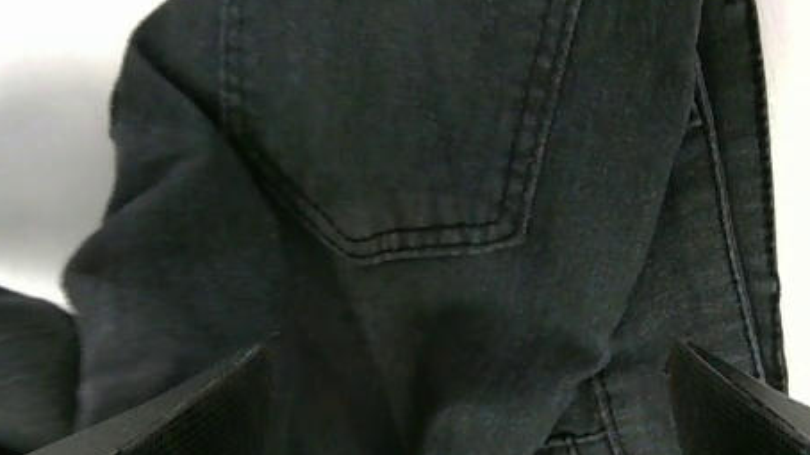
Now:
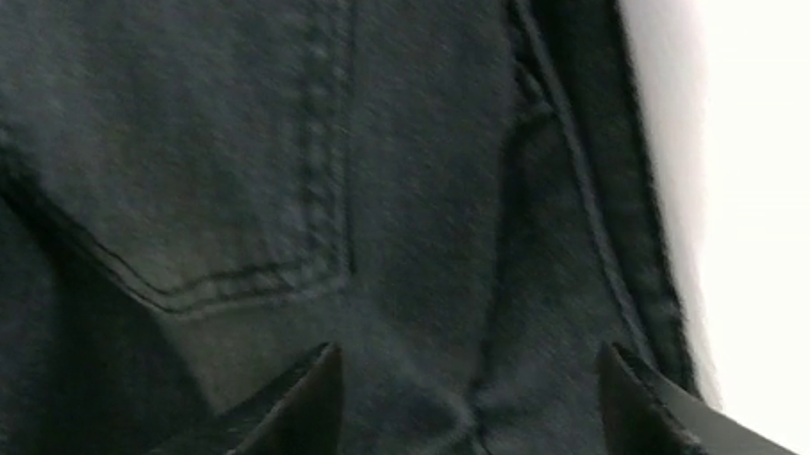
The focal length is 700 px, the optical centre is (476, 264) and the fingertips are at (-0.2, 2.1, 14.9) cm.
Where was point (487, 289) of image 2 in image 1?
[644, 256]
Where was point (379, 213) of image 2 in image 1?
[567, 190]
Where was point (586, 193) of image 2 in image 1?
[722, 191]
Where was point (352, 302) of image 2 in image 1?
[518, 259]
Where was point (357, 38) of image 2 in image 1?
[575, 55]
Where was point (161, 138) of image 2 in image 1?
[377, 114]
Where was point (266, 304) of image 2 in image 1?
[444, 255]
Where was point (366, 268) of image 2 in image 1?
[542, 233]
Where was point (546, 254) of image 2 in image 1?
[680, 234]
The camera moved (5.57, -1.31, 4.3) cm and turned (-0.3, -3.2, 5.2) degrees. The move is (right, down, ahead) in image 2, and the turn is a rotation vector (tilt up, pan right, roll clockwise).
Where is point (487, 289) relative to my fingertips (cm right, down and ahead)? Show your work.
Match in image 1: (644, 256)
Lens distortion: small
Without the rotation = (644, 256) rotated by (0.3, 3.2, -5.2) degrees = (684, 235)
Parallax in x = 684 - 487 = 197 px
Pixels from centre = 684 - 476 = 208 px
Depth = (focal length * move right - pixels from centre * move ahead) / parallax = (700 * 5.57 - 208 * 4.3) / 197 = (3899 - 894.4) / 197 = 3004.6 / 197 = 15.3 cm
Right of the camera = (x - centre x) * depth / focal length = (487 - 476) * 15.3 / 700 = 0.2 cm
Down from the camera = (y - centre y) * depth / focal length = (289 - 264) * 15.3 / 700 = 0.5 cm
Offset = (right, down, depth) - fingertips = (0.2, 0.5, 15.3) - (-0.2, 2.1, 14.9) = (0.4, -1.6, 0.4) cm
Would closing now pinch that exact spot? maybe
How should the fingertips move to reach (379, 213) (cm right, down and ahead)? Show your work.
Match in image 1: (567, 190)
Lens distortion: small
Without the rotation = (567, 190) rotated by (0.3, 3.2, -5.2) degrees = (600, 176)
Parallax in x = 600 - 379 = 221 px
Pixels from centre = 600 - 476 = 124 px
Depth = (focal length * move right - pixels from centre * move ahead) / parallax = (700 * 5.57 - 124 * 4.3) / 221 = (3899 - 533.2) / 221 = 3365.8 / 221 = 15.2 cm
Right of the camera = (x - centre x) * depth / focal length = (379 - 476) * 15.2 / 700 = -2.1 cm
Down from the camera = (y - centre y) * depth / focal length = (213 - 264) * 15.2 / 700 = -1.1 cm
Offset = (right, down, depth) - fingertips = (-2.1, -1.1, 15.2) - (-0.2, 2.1, 14.9) = (-1.9, -3.2, 0.3) cm
Would closing now pinch that exact spot? no
